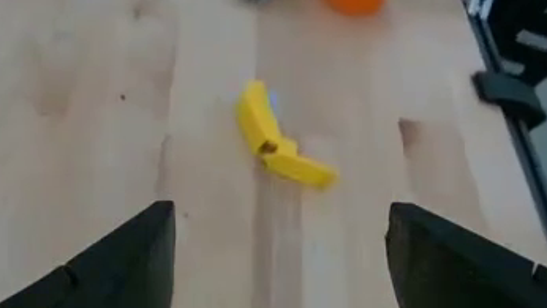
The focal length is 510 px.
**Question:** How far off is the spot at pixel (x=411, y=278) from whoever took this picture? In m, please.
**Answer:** 0.096 m

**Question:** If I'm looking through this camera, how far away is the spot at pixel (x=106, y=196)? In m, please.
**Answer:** 0.217 m

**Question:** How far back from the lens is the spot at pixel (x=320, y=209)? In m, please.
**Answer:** 0.261 m

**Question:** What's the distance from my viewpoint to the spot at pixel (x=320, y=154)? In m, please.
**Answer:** 0.281 m

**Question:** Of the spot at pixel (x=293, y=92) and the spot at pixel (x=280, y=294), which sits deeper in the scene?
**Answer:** the spot at pixel (x=293, y=92)

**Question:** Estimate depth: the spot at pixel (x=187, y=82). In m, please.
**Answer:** 0.270 m

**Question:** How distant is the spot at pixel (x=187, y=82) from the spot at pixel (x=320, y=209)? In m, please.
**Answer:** 0.095 m

